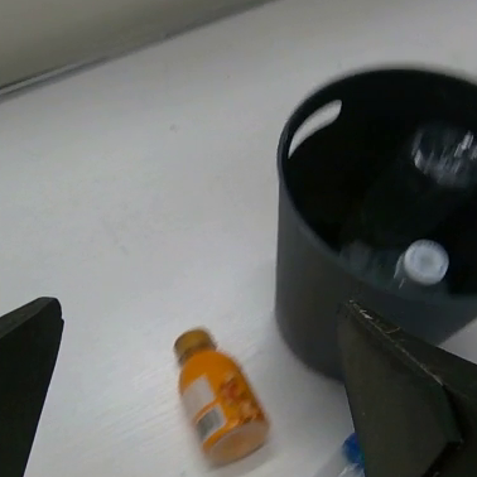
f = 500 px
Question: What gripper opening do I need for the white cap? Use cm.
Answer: 2.9 cm or so.

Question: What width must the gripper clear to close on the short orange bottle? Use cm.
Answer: Close to 5.8 cm.

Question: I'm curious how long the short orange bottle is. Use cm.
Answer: 12.3 cm end to end.

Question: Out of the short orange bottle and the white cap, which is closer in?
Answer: Looks like the white cap.

